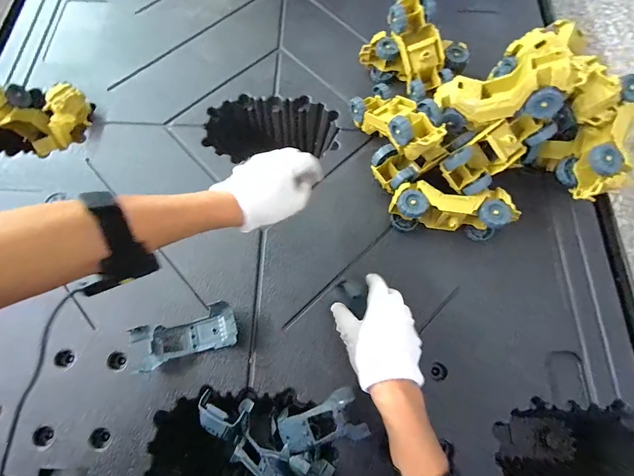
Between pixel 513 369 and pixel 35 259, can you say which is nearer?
pixel 35 259

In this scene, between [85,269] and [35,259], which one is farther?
[85,269]

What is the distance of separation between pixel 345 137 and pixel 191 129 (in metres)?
0.260

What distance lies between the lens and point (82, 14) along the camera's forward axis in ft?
2.163

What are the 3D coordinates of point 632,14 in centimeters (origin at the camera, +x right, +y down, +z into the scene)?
(78.4, -55.5, 81.4)

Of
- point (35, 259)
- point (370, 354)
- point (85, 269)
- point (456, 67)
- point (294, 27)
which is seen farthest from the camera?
point (294, 27)

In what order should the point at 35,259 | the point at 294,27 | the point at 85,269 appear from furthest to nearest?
the point at 294,27
the point at 85,269
the point at 35,259

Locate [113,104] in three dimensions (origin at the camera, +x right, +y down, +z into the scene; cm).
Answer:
(-36.7, -24.0, 59.0)

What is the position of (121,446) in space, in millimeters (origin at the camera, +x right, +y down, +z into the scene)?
(-243, 259, 405)

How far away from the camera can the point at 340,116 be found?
56.3 centimetres

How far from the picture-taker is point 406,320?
15.14 inches

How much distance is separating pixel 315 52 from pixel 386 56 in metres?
0.150

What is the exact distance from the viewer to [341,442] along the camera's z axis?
1.371ft

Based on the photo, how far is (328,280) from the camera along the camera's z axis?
469mm

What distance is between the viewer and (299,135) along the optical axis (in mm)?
630

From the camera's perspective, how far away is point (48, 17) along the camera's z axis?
66.2 centimetres

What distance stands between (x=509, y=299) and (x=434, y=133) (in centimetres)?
25.3

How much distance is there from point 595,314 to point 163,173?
2.269ft

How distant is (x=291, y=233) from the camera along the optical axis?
0.493 metres

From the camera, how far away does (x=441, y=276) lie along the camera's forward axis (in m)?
0.472

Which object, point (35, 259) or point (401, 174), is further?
point (401, 174)

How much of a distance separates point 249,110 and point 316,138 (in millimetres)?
133

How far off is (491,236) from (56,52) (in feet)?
2.797
